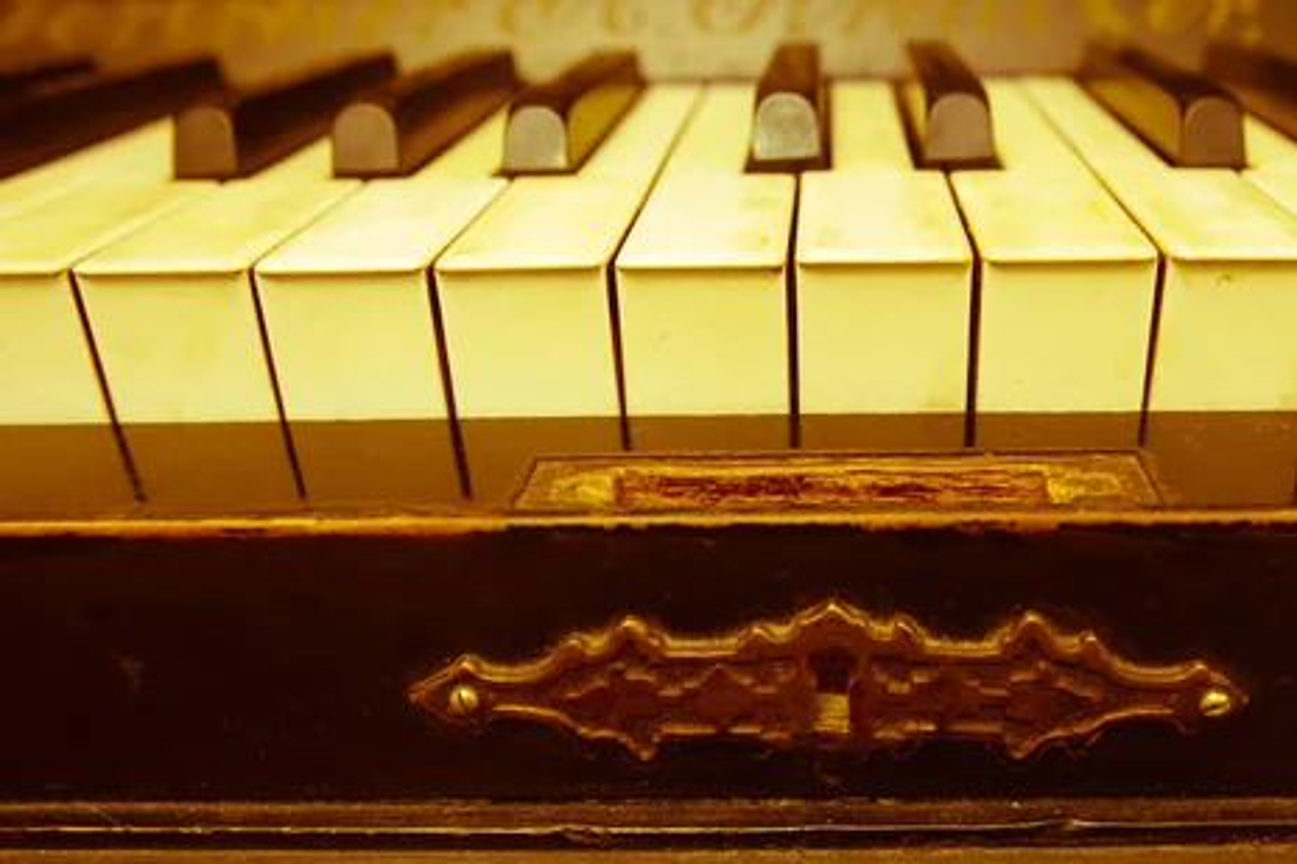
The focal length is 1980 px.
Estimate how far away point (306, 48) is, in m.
0.387
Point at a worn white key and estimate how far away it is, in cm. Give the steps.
Position in the image: (1217, 314)
Opposite edges: (1071, 85), (1284, 499)
Apparent span = sqrt((1284 - 1071)^2 + (499 - 85)^2) = 466 px
True span: about 6.3 cm
Distance from the camera = focal length * true span / apparent span = 1980 * 6.3 / 466 = 26.8 cm
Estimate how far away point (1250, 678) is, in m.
0.290
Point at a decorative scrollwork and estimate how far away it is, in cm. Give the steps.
Position in the image: (828, 686)
Opposite edges: (409, 694), (1231, 686)
Apparent span = sqrt((1231 - 409)^2 + (694 - 686)^2) = 822 px
True span: about 12.0 cm
Distance from the camera = focal length * true span / apparent span = 1980 * 12.0 / 822 = 28.9 cm
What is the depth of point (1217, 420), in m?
0.273
